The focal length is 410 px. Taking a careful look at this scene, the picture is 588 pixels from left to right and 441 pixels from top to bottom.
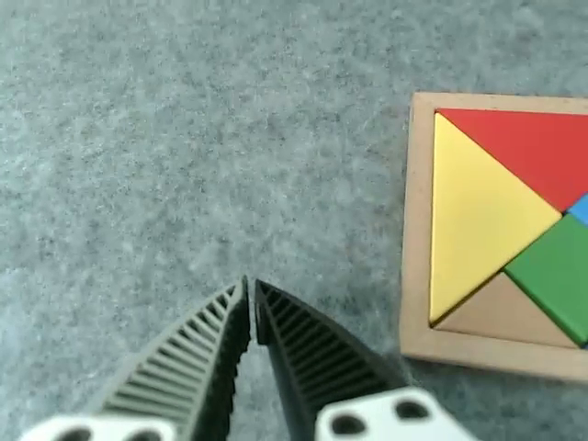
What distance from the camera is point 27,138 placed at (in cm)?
21.7

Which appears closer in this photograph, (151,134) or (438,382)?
(438,382)

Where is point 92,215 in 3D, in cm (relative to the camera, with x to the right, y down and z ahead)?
(-9.4, -0.3, 19.5)

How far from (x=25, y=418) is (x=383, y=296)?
0.151m

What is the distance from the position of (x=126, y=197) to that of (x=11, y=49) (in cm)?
13.7

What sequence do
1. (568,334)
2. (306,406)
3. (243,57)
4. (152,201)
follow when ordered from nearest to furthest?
(306,406)
(568,334)
(152,201)
(243,57)

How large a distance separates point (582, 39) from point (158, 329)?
24.0 cm

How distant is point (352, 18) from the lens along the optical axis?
0.735 feet

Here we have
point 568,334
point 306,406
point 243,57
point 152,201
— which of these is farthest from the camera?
point 243,57

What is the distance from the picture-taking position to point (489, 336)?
0.149m

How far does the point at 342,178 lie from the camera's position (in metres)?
0.188

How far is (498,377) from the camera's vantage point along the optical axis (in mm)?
151

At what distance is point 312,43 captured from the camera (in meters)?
0.221

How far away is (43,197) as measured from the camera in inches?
7.95

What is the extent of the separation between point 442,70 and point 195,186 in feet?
0.436

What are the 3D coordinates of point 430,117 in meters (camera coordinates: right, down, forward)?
(0.062, -0.047, 0.185)

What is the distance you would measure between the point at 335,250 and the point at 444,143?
66 millimetres

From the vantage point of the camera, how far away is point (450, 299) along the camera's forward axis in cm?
15.4

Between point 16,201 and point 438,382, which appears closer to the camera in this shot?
point 438,382

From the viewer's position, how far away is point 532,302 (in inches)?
5.95

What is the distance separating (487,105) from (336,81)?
7.1 cm

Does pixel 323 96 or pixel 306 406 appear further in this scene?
pixel 323 96

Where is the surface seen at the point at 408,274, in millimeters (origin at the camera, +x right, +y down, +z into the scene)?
(45, 20, 161)
